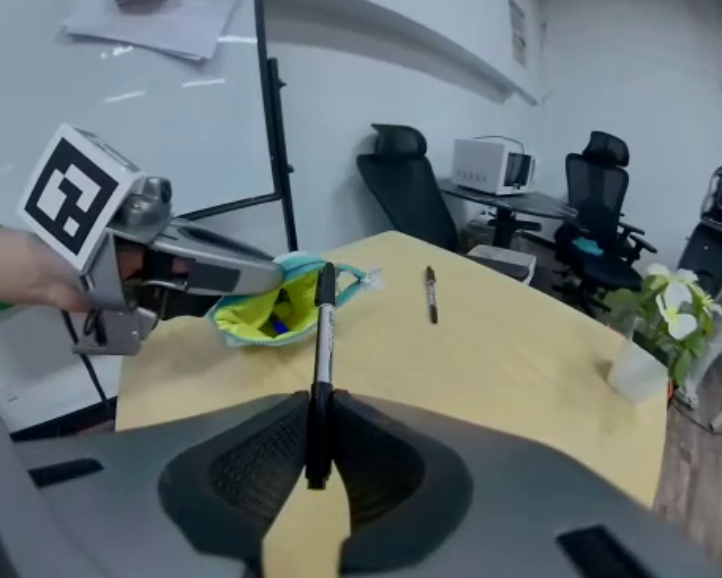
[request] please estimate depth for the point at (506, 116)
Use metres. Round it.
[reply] 1.62 m
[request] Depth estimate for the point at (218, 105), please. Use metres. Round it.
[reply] 0.35 m
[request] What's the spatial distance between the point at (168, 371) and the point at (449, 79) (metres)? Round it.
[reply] 1.74 m
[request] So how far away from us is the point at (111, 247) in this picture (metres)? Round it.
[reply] 0.09 m
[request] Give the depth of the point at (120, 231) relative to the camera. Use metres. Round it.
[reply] 0.09 m
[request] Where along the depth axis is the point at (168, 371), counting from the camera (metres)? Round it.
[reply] 0.23 m
